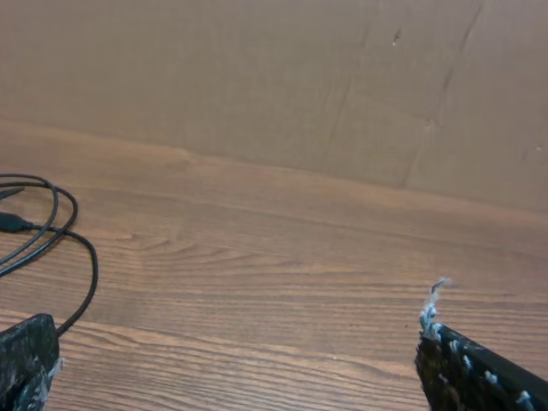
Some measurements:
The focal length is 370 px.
State the lateral offset of the small connector near (5, 222) with respect to the gripper tips. Give it in millimeters. Just the number. Count left as positive. +234
Could you estimate how far the small connector near (5, 222) is from the camera (millimeters)? Just the number. 362
